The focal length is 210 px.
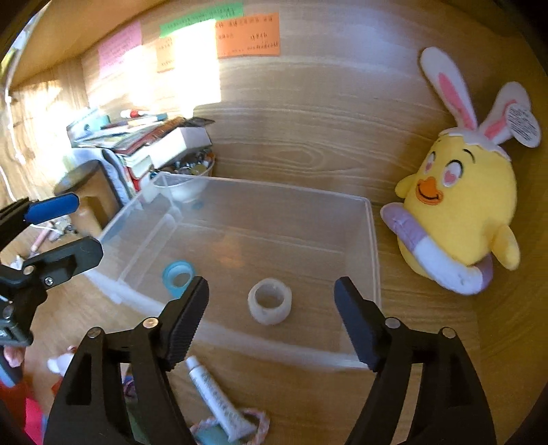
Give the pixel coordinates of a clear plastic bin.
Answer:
(372, 240)

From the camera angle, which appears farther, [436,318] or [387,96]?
[387,96]

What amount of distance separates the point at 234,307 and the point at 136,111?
1.254ft

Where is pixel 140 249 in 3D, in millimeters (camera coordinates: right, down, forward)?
(-162, 28, 227)

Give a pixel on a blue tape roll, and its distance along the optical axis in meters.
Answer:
(178, 276), 0.211 meters

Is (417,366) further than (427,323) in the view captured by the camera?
No

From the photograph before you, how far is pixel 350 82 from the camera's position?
20.5 centimetres

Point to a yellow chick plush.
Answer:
(462, 209)

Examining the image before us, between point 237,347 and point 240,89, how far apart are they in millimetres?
314

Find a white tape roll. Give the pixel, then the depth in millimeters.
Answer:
[270, 301], 188 millimeters

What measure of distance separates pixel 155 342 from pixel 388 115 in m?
0.314

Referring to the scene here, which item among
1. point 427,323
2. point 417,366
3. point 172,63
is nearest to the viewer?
point 417,366

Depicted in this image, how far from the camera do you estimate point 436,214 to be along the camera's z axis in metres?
0.154

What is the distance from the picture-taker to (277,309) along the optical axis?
6.71 inches

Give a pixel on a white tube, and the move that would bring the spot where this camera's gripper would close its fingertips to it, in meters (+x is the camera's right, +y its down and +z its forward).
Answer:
(212,397), offset (-0.046, 0.098, -0.008)

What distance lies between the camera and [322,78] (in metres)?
0.213

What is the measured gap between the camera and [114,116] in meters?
0.318

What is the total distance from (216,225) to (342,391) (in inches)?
9.55

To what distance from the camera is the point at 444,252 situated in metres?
0.141

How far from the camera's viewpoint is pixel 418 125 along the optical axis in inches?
8.16

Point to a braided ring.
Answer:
(253, 424)

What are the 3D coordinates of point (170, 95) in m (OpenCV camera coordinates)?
(-0.167, -0.219, 0.275)

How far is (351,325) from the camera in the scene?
83mm
